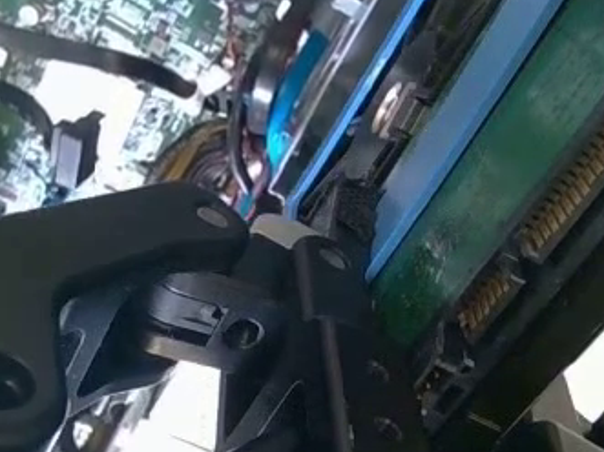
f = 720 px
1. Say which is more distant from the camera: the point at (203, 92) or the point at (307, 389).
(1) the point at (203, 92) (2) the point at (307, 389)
1
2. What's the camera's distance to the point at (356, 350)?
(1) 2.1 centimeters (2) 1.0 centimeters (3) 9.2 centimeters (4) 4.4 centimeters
3
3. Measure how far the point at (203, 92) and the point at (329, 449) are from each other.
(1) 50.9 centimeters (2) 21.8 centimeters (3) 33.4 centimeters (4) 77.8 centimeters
2
